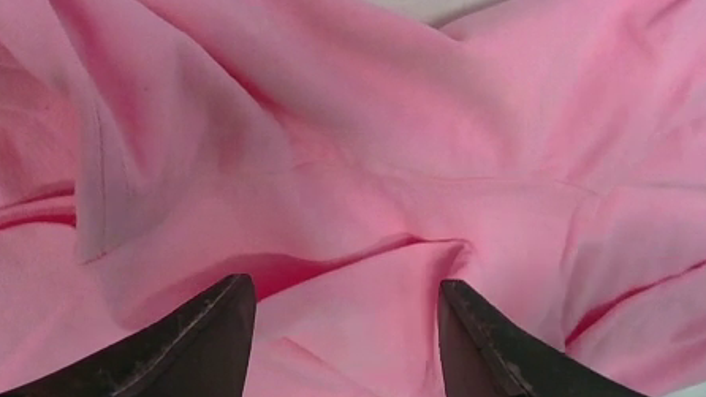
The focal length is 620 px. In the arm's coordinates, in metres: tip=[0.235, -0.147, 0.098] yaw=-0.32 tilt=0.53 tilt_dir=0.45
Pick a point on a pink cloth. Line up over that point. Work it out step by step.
Pink cloth: pixel (633, 146)
Going straight down, the gripper lands at: (271, 172)
Error right in the image ≈ 0.161 m
Error up in the image ≈ -0.017 m (measured parallel to the ground, though from here the point appears above the landing spot)
Image right, in the arm's axes = (cos(yaw), sin(yaw)) = (cos(-0.32), sin(-0.32)) = (0.949, -0.315)
Image up, in the arm's axes = (-sin(yaw), cos(yaw)) = (0.315, 0.949)
Move = error right × image right + error up × image up = 0.161 × (0.949, -0.315) + (-0.017) × (0.315, 0.949) = (0.147, -0.067) m
New position = tip + move = (0.235, -0.147) + (0.147, -0.067) = (0.382, -0.214) m
Length of the move = √(0.147² + (-0.067)²) = 0.162 m
Already lined up (within 0.02 m)? 0.162 ≥ 0.02, so no
